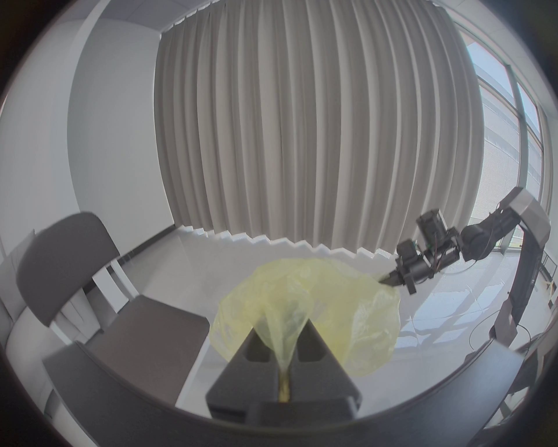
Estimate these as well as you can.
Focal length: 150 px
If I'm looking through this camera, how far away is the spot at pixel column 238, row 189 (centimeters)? 143.8
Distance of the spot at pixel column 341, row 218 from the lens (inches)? 47.7
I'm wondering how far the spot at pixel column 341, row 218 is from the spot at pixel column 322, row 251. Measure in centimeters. 37.2
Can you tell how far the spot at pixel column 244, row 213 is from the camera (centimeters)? 148.5
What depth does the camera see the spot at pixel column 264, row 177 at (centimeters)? 125.4
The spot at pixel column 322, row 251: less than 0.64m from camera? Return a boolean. false
